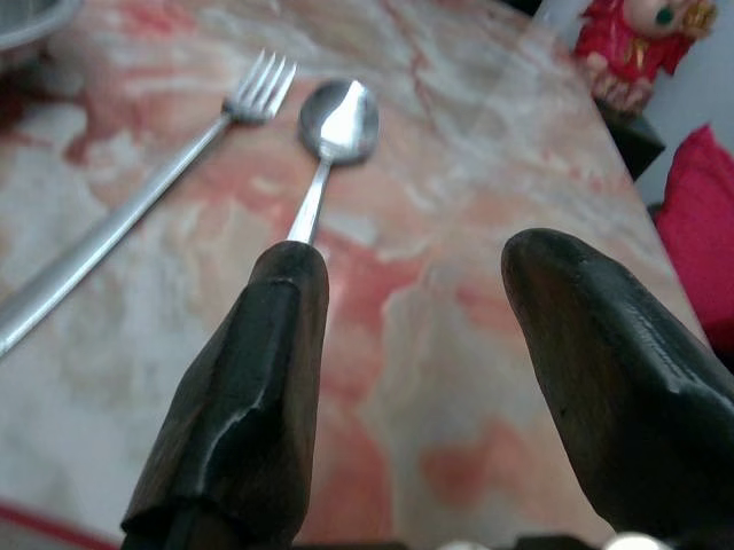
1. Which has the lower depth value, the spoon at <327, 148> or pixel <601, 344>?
pixel <601, 344>
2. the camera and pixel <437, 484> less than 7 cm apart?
no
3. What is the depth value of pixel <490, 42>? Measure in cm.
53.9 cm
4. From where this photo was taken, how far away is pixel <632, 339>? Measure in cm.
6.1 cm
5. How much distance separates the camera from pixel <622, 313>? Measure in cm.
6.4 cm
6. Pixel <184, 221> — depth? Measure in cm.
16.8 cm
